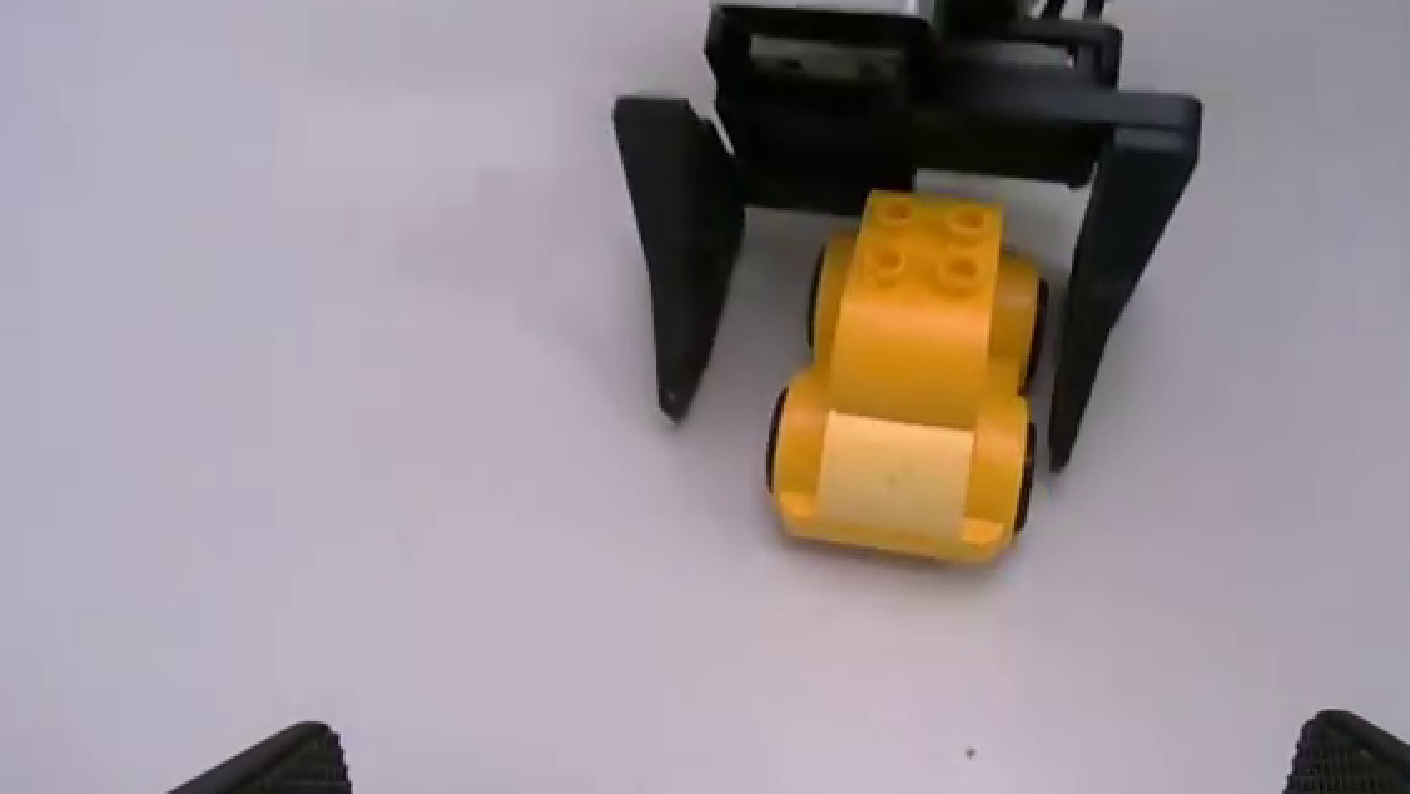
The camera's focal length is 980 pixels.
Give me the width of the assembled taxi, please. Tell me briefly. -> Probably around 5.1 centimetres.
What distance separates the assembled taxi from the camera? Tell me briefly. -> It's 20.6 centimetres away.
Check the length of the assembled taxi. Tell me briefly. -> About 8.3 centimetres.
